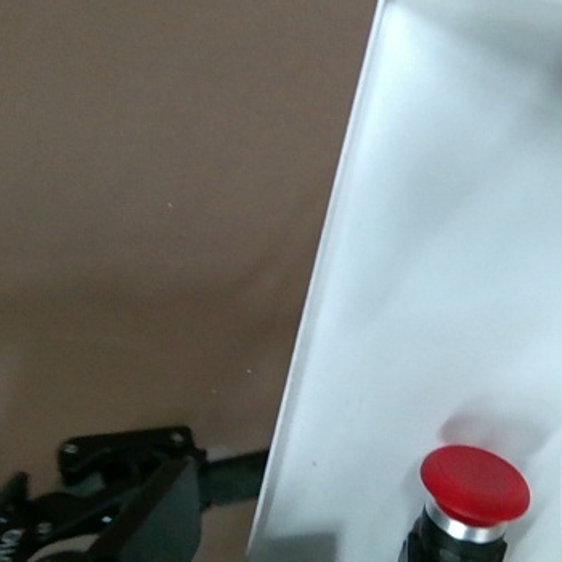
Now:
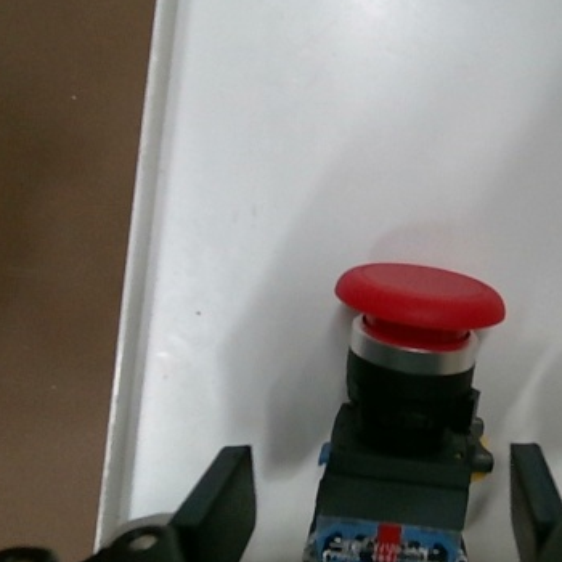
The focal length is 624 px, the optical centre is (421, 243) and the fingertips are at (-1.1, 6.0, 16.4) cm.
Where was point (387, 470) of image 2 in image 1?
out of view
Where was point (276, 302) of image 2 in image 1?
[369, 458]
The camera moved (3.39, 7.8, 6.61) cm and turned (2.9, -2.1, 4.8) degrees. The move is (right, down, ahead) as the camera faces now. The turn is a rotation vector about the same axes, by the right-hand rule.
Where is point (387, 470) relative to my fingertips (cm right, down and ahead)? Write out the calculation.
Same point in image 1: out of view, so can't triangulate
Depth ≈ 13.4 cm
Right of the camera = (x - centre x) * depth / focal length = (387 - 421) * 13.4 / 624 = -0.7 cm
Down from the camera = (y - centre y) * depth / focal length = (470 - 243) * 13.4 / 624 = 4.9 cm
Offset = (right, down, depth) - fingertips = (-0.7, 4.9, 13.4) - (-1.1, 6.0, 16.4) = (0.4, -1.1, -3.0) cm
Would closing now pinch that exact spot? maybe
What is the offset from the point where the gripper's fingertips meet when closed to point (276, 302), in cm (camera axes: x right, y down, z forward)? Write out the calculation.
Same point in image 1: (369, 458)
Lens distortion: small
Corrected for the turn = (369, 458) rotated by (-2.9, 2.1, -4.8) degrees = (411, 496)
Disparity in y = 496 - 302 = 194 px
Pixels from centre = 496 - 243 = 253 px
Depth = (focal length * move down - pixels from centre * move ahead) / disparity = (624 * 7.8 - 253 * 6.61) / 194 = (4867.2 - 1672.33) / 194 = 3194.87 / 194 = 16.5 cm
Right of the camera = (x - centre x) * depth / focal length = (276 - 421) * 16.5 / 624 = -3.8 cm
Down from the camera = (y - centre y) * depth / focal length = (302 - 243) * 16.5 / 624 = 1.6 cm
Offset = (right, down, depth) - fingertips = (-3.8, 1.6, 16.5) - (-1.1, 6.0, 16.4) = (-2.7, -4.4, 0.1) cm
Would closing now pinch that exact spot? no
